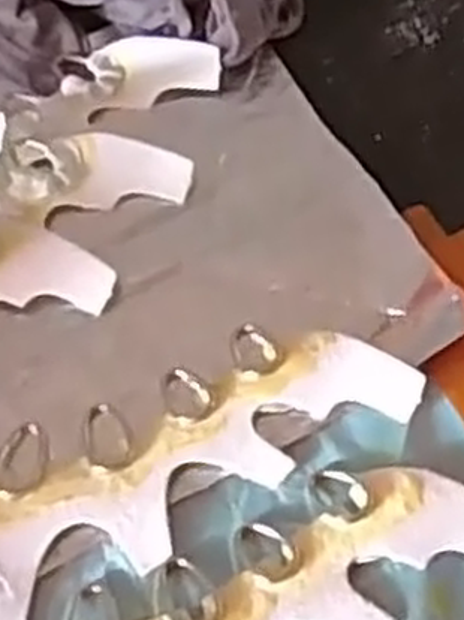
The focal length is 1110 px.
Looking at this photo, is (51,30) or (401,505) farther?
(51,30)

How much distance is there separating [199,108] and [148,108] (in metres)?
0.024

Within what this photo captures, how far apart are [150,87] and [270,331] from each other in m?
0.145

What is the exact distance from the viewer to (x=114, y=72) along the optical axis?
547 millimetres

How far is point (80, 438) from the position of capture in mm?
457

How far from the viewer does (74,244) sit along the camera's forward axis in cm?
49.7

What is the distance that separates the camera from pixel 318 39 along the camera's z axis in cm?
54.5

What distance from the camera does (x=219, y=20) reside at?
20.50 inches

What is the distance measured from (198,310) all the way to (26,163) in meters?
0.111

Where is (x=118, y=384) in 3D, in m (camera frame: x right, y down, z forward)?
(-0.046, 0.031, 0.465)

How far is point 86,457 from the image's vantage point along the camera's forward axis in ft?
1.476

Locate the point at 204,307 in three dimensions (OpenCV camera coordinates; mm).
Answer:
(-11, -1, 478)

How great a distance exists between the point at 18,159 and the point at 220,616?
0.232 metres

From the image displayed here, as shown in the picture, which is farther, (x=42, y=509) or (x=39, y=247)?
(x=39, y=247)

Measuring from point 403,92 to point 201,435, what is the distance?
7.72 inches

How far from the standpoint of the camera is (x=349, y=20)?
550 millimetres

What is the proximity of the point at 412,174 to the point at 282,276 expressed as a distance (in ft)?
0.254

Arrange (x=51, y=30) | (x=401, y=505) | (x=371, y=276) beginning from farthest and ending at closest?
(x=51, y=30) > (x=371, y=276) > (x=401, y=505)

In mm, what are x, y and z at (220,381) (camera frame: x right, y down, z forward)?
(-4, 29, 456)

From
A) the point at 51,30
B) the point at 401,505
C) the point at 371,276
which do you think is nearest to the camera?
the point at 401,505

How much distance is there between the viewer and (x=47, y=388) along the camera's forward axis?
1.547 feet

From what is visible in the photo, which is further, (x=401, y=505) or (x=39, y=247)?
(x=39, y=247)

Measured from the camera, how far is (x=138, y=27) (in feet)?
1.827
